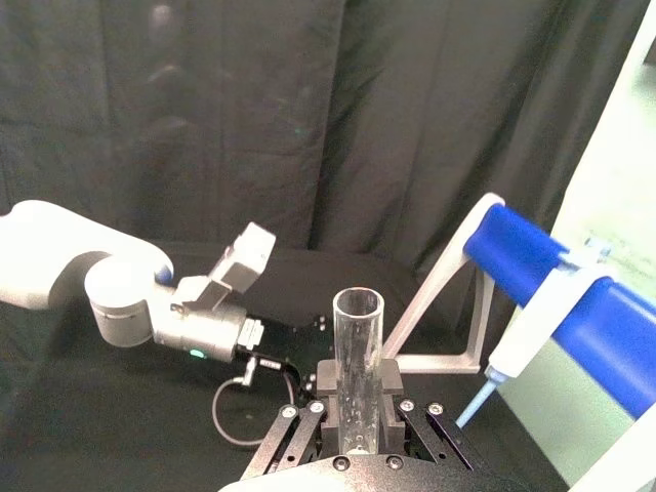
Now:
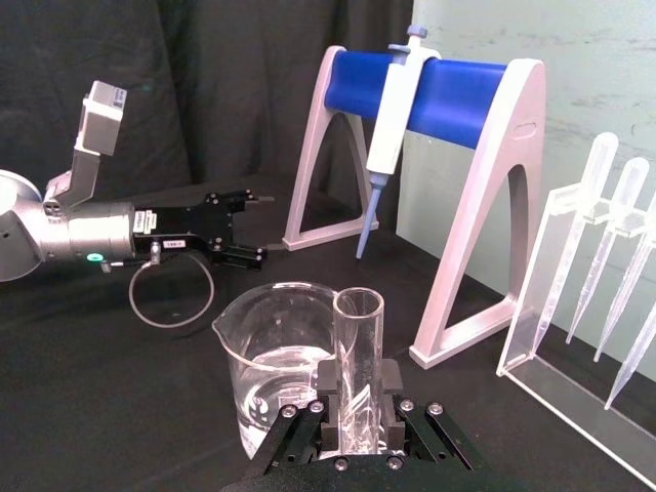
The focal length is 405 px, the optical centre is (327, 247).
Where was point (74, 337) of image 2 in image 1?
[156, 407]
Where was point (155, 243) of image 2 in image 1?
[253, 359]
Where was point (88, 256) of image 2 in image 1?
[192, 351]
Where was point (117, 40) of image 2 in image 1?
[285, 113]
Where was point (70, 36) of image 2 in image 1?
[248, 103]
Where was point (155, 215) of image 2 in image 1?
[262, 328]
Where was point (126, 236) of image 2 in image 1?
[230, 346]
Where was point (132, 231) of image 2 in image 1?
[237, 342]
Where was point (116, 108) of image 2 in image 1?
[260, 258]
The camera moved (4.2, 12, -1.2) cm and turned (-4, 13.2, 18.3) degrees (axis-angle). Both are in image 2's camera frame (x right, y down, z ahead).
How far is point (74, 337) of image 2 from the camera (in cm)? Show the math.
In image 1: (156, 407)
Lens distortion: small
With the camera's turn undone = (156, 407) rotated by (4, -13.2, -18.3) degrees = (105, 456)
Shift in y = 456 - 337 = 119 px
Pixels from centre = 456 - 247 = 209 px
Depth = (focal length * move down - pixels from centre * move ahead) / shift = (405 * 12 - 209 * (-1.2)) / 119 = (4860 - (-250.8)) / 119 = 5110.8 / 119 = 42.9 cm
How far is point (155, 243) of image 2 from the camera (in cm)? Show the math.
In image 1: (253, 359)
Lens distortion: small
With the camera's turn undone = (253, 359) rotated by (4, -13.2, -18.3) degrees = (192, 369)
Shift in y = 369 - 243 = 126 px
Pixels from centre = 369 - 247 = 122 px
Depth = (focal length * move down - pixels from centre * move ahead) / shift = (405 * 12 - 122 * (-1.2)) / 126 = (4860 - (-146.4)) / 126 = 5006.4 / 126 = 39.7 cm
